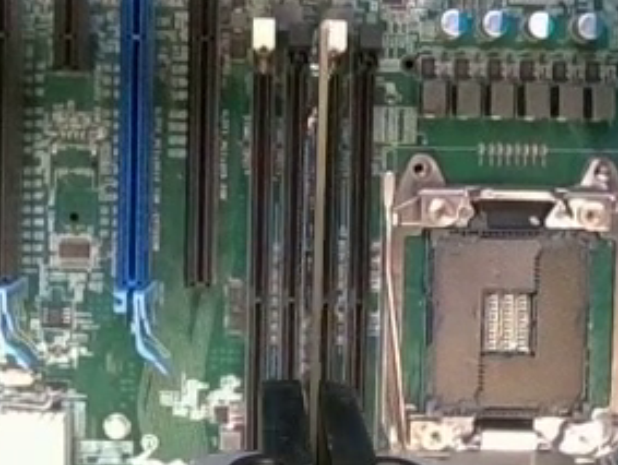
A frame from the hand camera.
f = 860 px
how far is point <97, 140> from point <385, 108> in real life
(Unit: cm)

9.0 cm

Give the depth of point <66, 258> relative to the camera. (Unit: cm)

26.5 cm

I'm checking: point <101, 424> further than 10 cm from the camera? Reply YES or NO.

YES

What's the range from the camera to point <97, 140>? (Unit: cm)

26.1 cm

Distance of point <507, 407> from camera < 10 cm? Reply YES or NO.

NO

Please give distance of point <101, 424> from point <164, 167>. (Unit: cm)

8.3 cm

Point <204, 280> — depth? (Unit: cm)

26.2 cm

